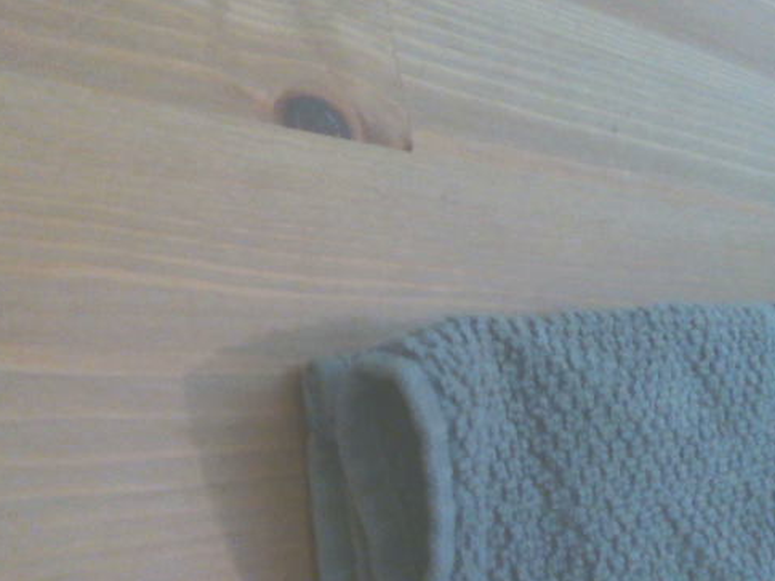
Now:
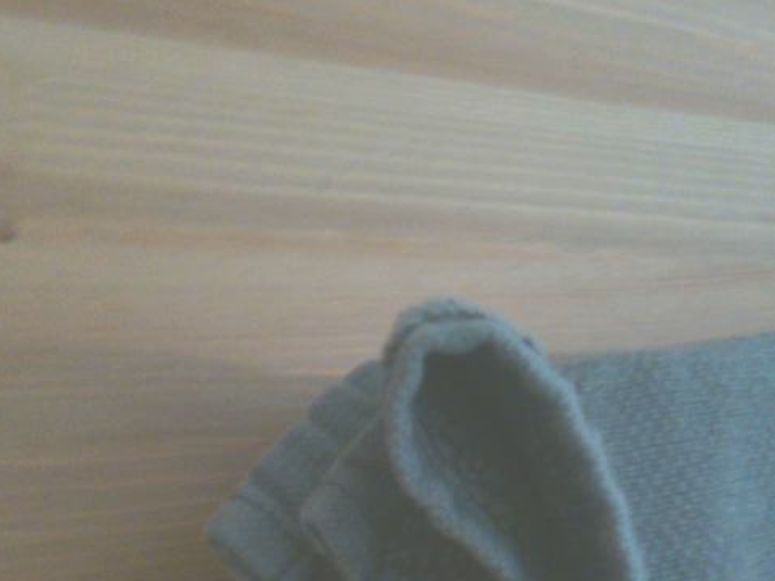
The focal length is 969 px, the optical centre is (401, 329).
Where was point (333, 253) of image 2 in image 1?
[631, 194]
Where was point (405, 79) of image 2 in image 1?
[651, 36]
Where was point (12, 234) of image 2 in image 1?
[411, 144]
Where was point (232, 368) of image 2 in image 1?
[582, 298]
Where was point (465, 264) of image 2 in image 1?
[718, 216]
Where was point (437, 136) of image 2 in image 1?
[681, 93]
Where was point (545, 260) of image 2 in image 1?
[767, 218]
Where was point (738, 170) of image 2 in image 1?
out of view
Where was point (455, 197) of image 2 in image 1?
[701, 152]
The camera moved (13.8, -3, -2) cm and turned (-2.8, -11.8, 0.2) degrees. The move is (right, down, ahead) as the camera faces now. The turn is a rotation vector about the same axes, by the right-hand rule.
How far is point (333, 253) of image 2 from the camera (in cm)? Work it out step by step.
In image 1: (631, 194)
Lens distortion: small
Without the rotation = (631, 194) rotated by (2.8, 11.8, -0.2) degrees = (858, 132)
Shift in x = 858 − 333 = 525 px
Pixels from centre = 858 − 401 = 457 px
Depth = (focal length × move right − pixels from centre × move ahead) ÷ shift = (969 × 13.8 − 457 × (-2)) ÷ 525 = (13372.2 − (-914)) ÷ 525 = 14286.2 ÷ 525 = 27.2 cm
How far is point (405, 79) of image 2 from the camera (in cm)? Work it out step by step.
In image 1: (651, 36)
Lens distortion: small
Without the rotation = (651, 36) rotated by (2.8, 11.8, -0.2) degrees = (885, -44)
Shift in x = 885 − 405 = 480 px
Pixels from centre = 885 − 401 = 484 px
Depth = (focal length × move right − pixels from centre × move ahead) ÷ shift = (969 × 13.8 − 484 × (-2)) ÷ 480 = (13372.2 − (-968)) ÷ 480 = 14340.2 ÷ 480 = 29.9 cm
